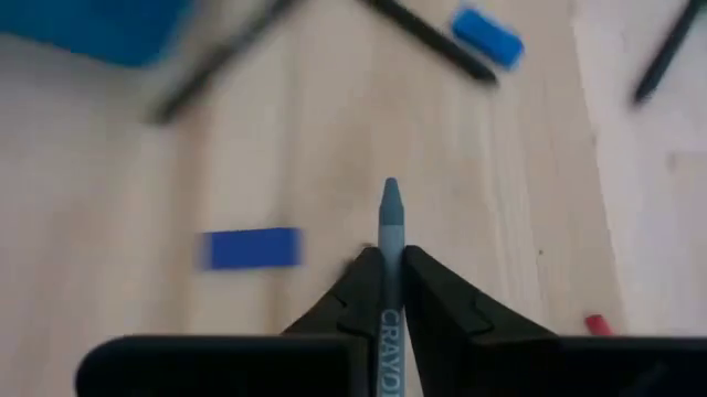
depth reading for point (x=259, y=49) = 21.9 cm
viewer distance to the wooden table near (x=330, y=131) = 20.8 cm
point (x=523, y=135) depth = 21.6 cm
dist the wooden table near (x=330, y=131) to point (x=523, y=135) = 11.6 cm
camera range to point (x=189, y=302) = 17.8 cm
